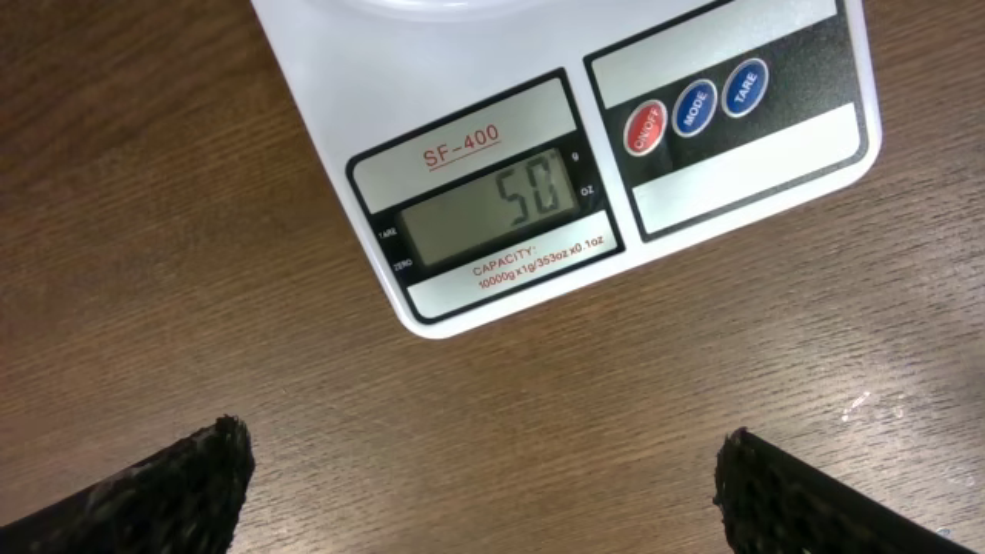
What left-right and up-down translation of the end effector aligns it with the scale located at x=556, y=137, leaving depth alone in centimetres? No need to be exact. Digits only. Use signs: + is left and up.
(-2, 5)
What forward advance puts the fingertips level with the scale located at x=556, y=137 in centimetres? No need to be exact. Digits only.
8
